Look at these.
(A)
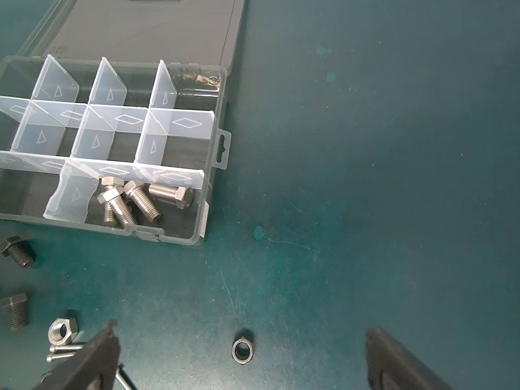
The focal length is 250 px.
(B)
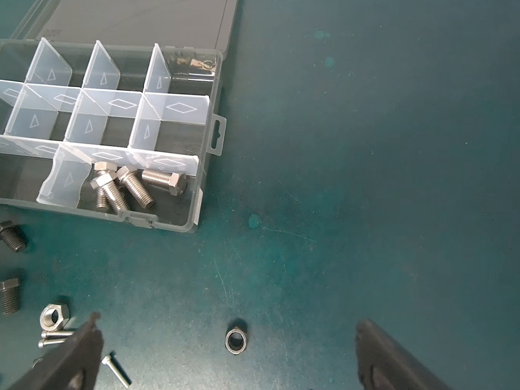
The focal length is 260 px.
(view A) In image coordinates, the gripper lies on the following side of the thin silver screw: right.
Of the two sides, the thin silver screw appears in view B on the left.
